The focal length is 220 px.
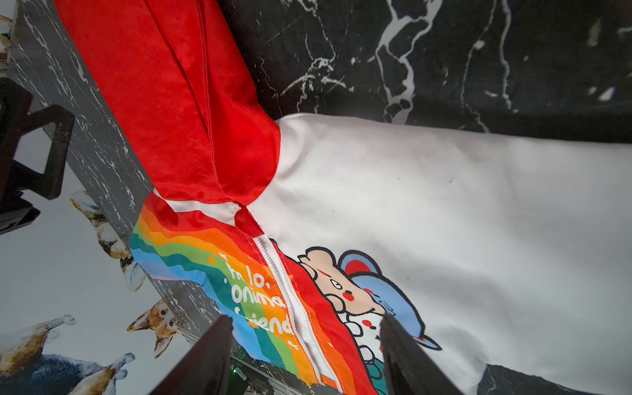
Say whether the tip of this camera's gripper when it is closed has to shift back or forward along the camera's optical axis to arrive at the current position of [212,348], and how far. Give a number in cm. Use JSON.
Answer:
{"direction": "back", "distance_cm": 2.1}

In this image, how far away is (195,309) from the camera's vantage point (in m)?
0.543

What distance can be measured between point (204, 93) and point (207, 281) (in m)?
0.286

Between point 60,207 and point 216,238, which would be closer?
point 216,238

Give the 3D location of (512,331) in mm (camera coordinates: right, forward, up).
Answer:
(137, 147, -82)

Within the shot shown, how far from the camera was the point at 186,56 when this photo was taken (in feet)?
0.551

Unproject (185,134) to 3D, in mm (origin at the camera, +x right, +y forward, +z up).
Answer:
(-112, 204, 57)

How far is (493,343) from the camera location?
156 millimetres

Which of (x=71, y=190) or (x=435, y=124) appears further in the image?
(x=71, y=190)

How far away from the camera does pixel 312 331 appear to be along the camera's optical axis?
0.282 metres

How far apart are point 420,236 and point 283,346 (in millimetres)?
290

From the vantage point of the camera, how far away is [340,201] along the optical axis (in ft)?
0.537

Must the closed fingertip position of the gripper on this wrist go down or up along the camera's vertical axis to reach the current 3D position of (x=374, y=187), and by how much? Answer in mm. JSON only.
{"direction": "up", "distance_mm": 58}

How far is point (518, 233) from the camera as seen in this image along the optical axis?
12.0cm

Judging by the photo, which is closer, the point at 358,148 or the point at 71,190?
the point at 358,148

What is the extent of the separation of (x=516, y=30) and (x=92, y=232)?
2.743ft

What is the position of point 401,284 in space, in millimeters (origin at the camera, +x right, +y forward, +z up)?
(75, 174, -62)

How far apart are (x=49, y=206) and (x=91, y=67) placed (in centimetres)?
56.1

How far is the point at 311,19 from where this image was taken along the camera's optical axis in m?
0.134

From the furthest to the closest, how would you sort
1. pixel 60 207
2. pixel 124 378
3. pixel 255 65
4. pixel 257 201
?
1. pixel 124 378
2. pixel 60 207
3. pixel 257 201
4. pixel 255 65

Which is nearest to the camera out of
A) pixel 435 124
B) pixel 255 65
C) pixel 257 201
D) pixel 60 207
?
pixel 435 124

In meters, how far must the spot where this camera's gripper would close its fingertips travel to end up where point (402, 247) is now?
0.095

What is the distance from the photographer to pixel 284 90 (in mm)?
164

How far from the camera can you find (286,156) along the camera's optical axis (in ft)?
0.558

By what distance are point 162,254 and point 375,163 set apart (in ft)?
1.264

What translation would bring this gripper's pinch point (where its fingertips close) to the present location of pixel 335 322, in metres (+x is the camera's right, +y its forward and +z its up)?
(0.032, 0.155, -0.078)

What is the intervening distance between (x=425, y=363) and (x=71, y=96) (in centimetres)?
52.9
